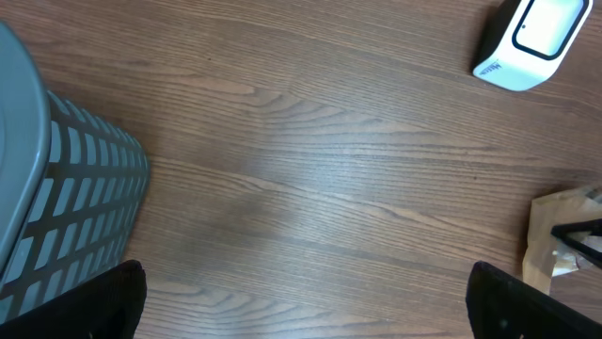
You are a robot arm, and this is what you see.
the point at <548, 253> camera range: 42 cm.
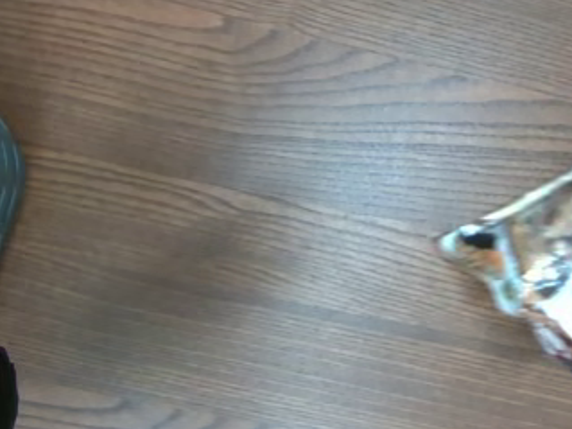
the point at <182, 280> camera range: 43 cm.
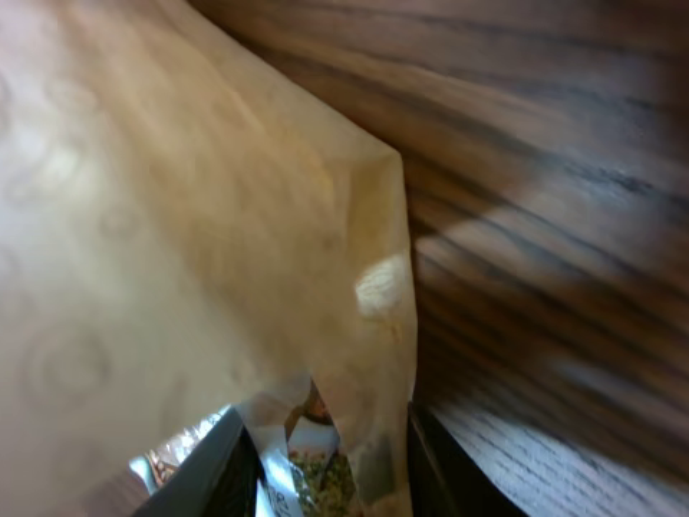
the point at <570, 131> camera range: 8 cm.
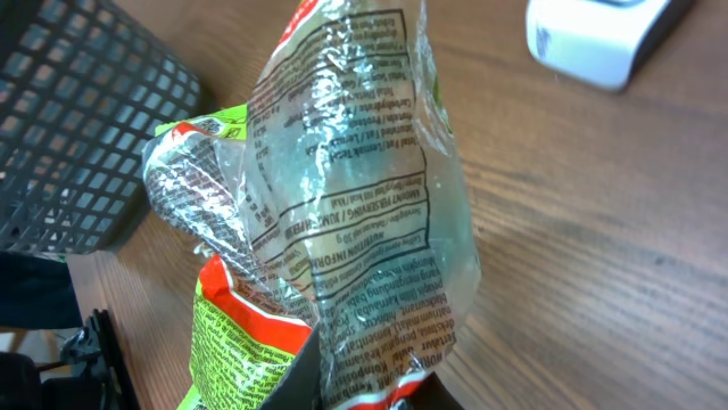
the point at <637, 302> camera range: 25 cm.
